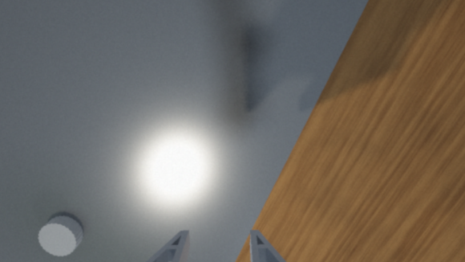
jaw alignment to the spot at pixel [446, 140] - right 17.7 centimetres, then up 2.0 centimetres
lateral move to align with the cap - left 14.3 centimetres
the spot at pixel [133, 17] lateral position vs fingertips - left 6.6 centimetres
vertical end effector jog to the spot at pixel [133, 17] in wrist frame - up 11.2 centimetres
camera-to-cap distance - 27.9 centimetres
